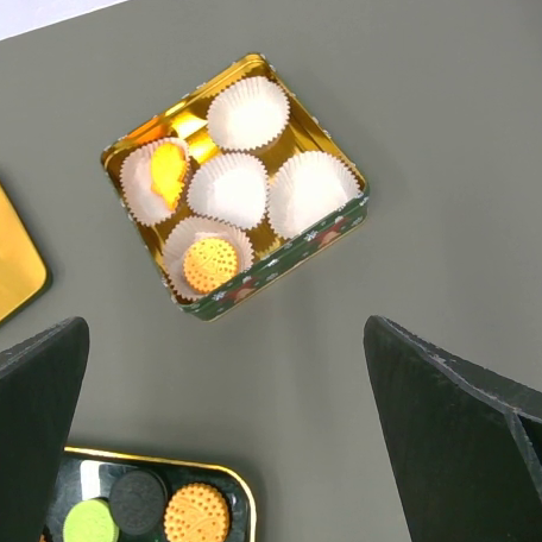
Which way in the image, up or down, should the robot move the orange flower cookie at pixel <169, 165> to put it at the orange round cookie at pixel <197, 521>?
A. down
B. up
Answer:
A. down
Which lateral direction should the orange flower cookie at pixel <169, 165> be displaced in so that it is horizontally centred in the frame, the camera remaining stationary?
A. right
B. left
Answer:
A. right
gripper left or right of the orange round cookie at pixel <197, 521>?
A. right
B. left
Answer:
A. right
